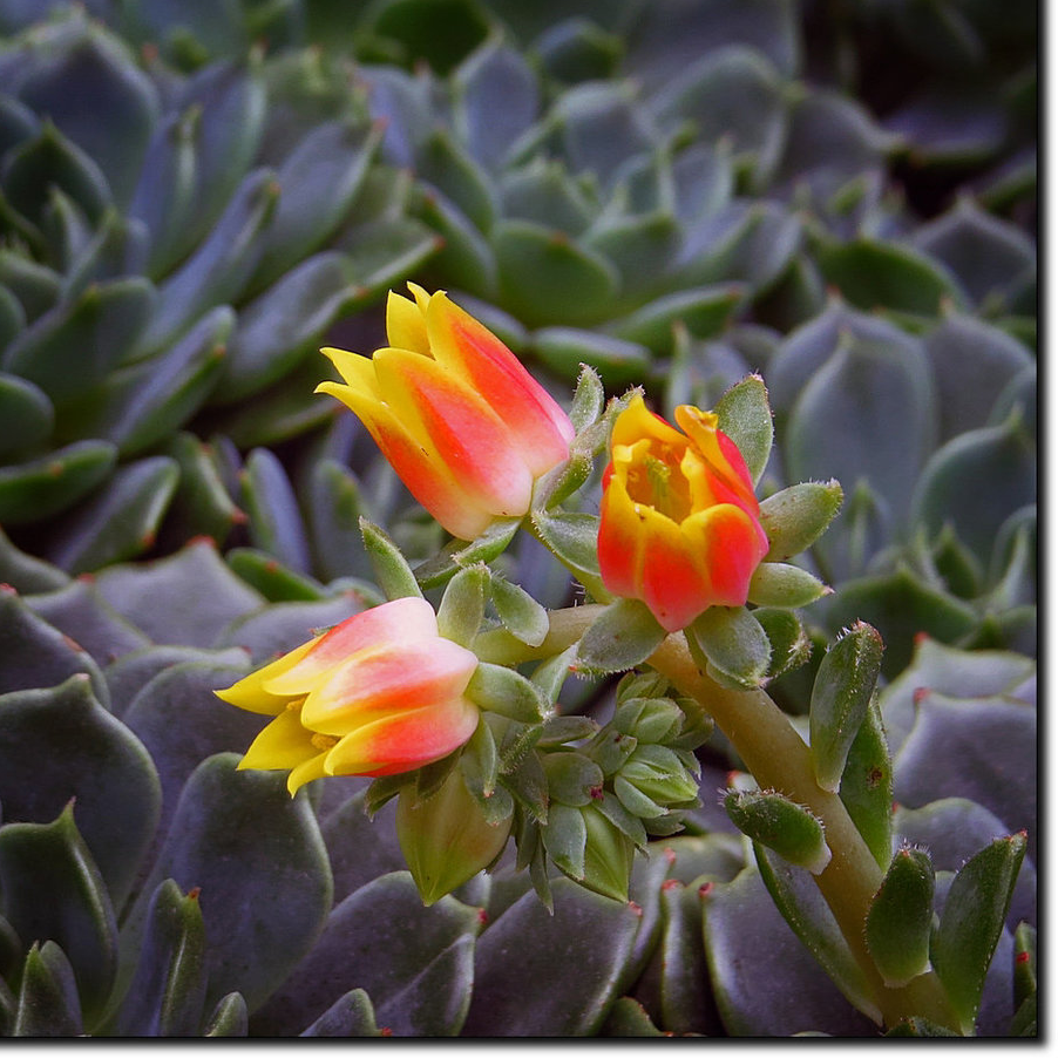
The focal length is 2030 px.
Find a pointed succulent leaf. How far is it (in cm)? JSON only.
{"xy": [242, 861], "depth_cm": 12.1}
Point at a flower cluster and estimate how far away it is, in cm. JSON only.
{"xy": [467, 490], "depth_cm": 10.1}
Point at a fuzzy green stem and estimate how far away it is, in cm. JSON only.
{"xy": [800, 785], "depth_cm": 10.4}
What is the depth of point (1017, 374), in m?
0.15
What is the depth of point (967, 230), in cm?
17.2
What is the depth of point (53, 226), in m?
0.16
